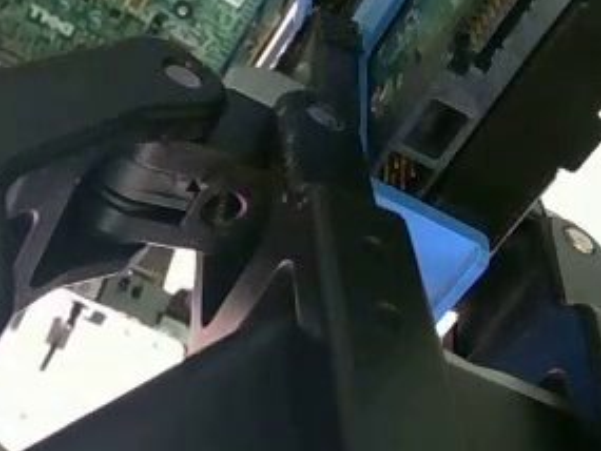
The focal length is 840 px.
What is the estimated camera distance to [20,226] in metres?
0.09

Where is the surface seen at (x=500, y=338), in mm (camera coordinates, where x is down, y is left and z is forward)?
(16, -29, 120)

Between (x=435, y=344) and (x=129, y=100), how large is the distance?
0.05 metres

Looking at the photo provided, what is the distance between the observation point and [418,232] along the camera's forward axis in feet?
0.38

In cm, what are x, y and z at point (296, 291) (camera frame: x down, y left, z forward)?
(0.7, 0.0, 8.6)

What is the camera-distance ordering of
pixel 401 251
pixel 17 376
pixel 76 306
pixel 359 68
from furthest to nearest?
pixel 17 376 > pixel 76 306 > pixel 359 68 > pixel 401 251

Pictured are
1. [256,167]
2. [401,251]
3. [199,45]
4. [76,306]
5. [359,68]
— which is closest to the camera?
[401,251]

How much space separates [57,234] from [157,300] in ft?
1.04

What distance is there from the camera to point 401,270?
0.09 metres

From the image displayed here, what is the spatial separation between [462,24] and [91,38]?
40.2 centimetres

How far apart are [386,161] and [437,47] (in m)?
0.02

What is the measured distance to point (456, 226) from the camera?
118mm

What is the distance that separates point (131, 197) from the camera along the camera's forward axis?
10.5 cm

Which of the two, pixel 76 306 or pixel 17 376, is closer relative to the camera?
pixel 76 306

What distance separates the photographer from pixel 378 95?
0.432 feet

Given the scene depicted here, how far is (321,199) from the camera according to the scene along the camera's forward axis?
92mm

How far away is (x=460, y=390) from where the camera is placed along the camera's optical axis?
0.287 feet

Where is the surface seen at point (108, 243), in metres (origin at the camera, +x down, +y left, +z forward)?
(0.002, 0.024, 0.106)

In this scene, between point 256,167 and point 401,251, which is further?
point 256,167

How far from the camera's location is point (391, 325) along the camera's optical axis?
8.0 centimetres

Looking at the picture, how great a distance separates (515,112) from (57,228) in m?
0.06

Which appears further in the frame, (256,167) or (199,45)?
(199,45)
